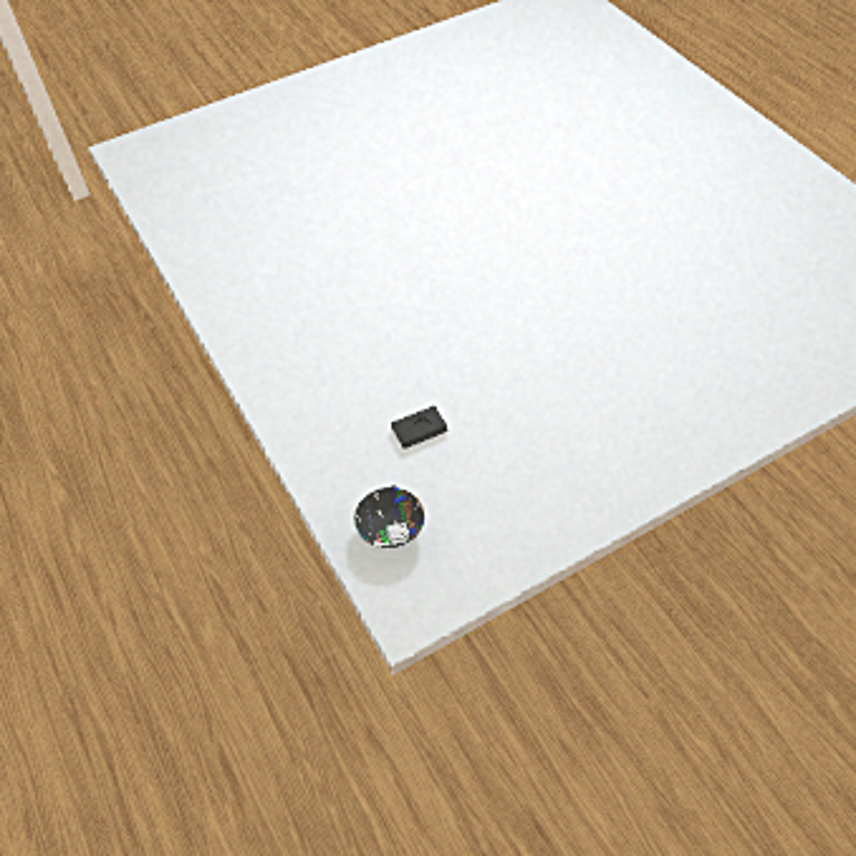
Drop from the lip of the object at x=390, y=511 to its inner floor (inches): 0.9
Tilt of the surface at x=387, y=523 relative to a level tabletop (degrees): 1
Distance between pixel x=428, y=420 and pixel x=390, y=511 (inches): 6.1
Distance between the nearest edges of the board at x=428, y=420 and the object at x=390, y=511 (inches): 3.2
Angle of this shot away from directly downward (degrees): 36
